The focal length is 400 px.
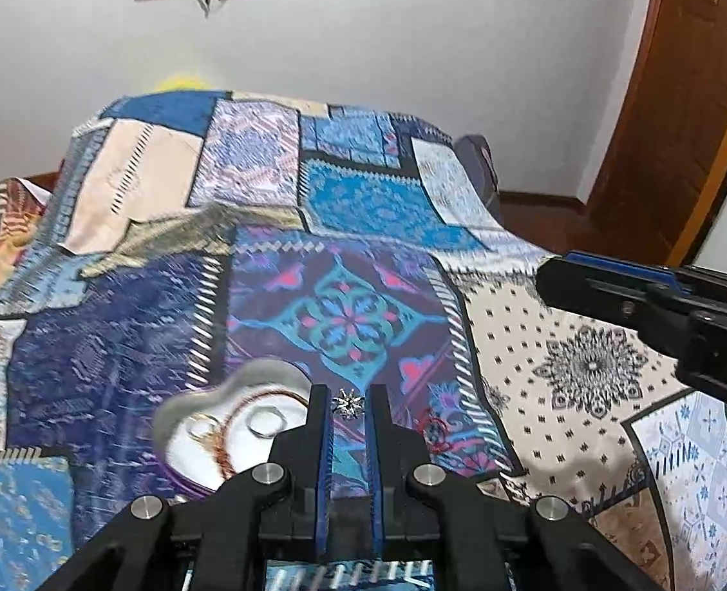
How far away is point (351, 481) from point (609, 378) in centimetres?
23.6

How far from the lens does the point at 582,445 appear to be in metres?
0.255

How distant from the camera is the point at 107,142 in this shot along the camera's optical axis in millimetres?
500

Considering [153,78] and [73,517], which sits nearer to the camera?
[73,517]

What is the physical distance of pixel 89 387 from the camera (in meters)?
0.220

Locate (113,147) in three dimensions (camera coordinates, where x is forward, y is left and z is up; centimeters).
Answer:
(50.2, 39.2, 23.5)

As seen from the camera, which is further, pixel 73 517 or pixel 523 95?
pixel 523 95

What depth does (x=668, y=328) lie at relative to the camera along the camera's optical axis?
86 millimetres

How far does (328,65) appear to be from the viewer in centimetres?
128.9

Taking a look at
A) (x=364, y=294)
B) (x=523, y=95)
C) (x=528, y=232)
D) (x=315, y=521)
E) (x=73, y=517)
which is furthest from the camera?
(x=528, y=232)

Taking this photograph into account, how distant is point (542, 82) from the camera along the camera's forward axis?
5.072 ft

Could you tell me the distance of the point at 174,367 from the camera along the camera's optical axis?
24.9 centimetres

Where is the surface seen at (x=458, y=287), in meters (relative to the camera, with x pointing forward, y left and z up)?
(0.362, -0.089, 0.007)

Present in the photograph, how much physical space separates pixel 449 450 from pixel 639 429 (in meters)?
0.157

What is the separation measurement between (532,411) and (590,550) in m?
0.263

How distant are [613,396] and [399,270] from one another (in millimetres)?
224

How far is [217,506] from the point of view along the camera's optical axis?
0.217 ft

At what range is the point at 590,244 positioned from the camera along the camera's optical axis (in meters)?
1.852

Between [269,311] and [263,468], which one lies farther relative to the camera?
[269,311]

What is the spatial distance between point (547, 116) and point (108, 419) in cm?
208.0

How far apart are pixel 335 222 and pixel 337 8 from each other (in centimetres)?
113.9

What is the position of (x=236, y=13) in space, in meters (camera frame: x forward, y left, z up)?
(1.053, 0.428, 0.970)

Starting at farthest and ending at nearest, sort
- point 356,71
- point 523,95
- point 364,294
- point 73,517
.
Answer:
point 523,95 > point 356,71 > point 364,294 > point 73,517
